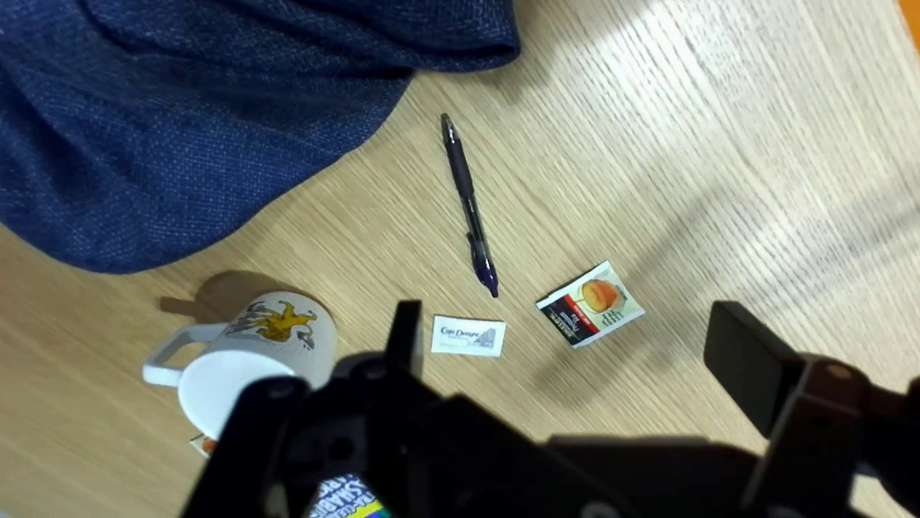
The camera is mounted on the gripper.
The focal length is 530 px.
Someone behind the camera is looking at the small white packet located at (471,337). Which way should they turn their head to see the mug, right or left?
left
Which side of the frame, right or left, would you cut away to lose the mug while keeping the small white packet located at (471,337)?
left
